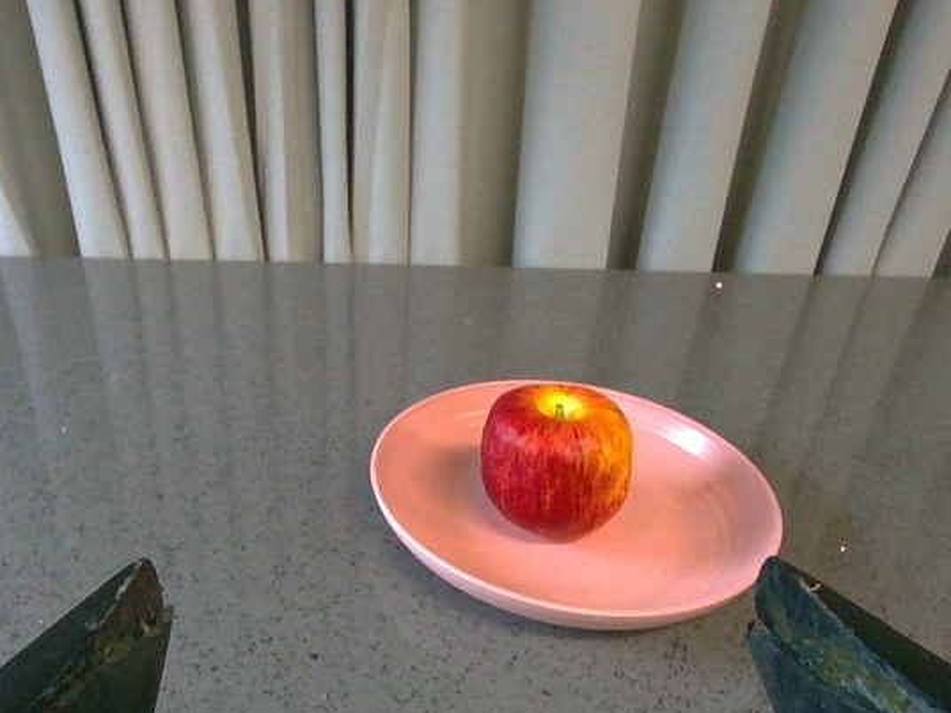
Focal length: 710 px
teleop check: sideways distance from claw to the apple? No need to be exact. right: 67 mm
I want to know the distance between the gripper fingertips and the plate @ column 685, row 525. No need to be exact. ~286 mm
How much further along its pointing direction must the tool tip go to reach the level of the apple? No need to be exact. ~175 mm
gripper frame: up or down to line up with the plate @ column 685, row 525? down
